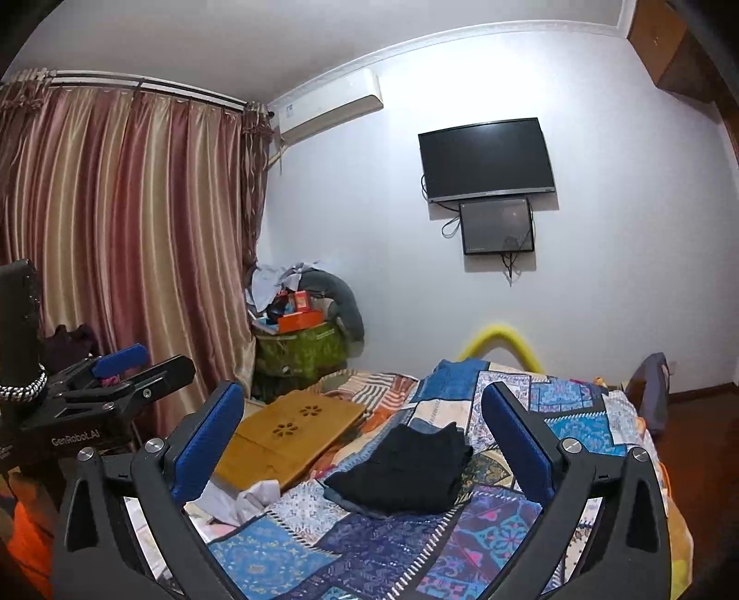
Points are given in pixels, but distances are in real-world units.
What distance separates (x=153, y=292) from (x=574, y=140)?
2.506 metres

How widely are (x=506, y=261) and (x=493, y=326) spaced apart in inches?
14.69

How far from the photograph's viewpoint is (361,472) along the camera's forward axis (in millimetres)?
497

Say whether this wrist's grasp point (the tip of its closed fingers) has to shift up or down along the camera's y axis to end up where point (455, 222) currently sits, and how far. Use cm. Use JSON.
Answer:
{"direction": "up", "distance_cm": 52.0}

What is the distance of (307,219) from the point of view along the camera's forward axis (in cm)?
202.9

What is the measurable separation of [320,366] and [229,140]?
1863 millimetres

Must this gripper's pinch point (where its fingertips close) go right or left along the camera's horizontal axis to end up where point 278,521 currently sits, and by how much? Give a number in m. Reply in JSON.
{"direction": "left", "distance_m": 0.152}

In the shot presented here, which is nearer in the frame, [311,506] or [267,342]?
[311,506]

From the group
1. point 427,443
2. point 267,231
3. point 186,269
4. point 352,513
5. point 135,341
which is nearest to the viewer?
point 352,513

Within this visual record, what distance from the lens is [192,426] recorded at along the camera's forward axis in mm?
81

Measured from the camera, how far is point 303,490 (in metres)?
0.467

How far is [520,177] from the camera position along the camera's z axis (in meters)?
1.217

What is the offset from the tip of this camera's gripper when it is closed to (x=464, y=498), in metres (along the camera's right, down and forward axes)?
(0.178, 0.298, 0.263)

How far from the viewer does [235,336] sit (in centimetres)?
171.9

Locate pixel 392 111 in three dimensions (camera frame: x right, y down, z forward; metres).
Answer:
(0.200, -1.281, 1.552)

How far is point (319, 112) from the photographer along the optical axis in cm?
165.9

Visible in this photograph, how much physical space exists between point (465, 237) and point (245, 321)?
4.785ft

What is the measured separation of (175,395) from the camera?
1290mm

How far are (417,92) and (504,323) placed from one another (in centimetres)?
154.8

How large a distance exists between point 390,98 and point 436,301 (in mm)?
1391

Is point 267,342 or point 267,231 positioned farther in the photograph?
point 267,231

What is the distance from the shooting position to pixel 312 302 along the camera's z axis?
1.827 meters

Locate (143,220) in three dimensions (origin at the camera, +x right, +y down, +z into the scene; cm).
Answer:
(-126.1, -49.9, 123.4)

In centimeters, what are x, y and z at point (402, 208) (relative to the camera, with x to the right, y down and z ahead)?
(25.1, -59.9, 166.4)

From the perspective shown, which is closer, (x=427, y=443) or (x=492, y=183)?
(x=427, y=443)

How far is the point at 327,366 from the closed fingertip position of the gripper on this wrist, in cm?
171.2

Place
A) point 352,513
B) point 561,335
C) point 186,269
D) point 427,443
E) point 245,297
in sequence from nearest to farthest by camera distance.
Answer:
point 352,513, point 427,443, point 561,335, point 186,269, point 245,297
